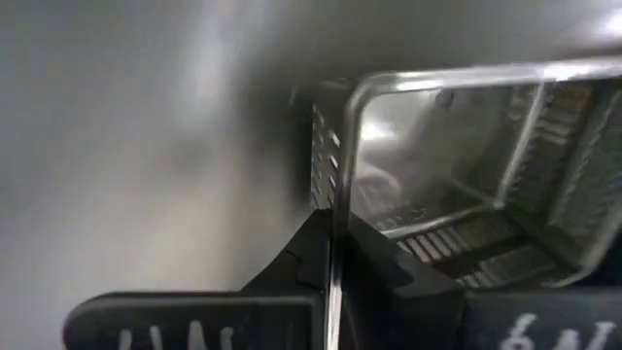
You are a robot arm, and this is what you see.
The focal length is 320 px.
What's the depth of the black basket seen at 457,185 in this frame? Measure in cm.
roughly 19.0 centimetres
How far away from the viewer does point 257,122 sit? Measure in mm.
roughly 162 millimetres
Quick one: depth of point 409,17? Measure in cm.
roughly 16.0 centimetres
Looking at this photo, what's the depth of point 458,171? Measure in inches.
roughly 7.4 inches
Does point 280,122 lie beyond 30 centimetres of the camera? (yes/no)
no
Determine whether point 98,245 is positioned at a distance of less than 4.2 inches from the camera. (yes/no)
no
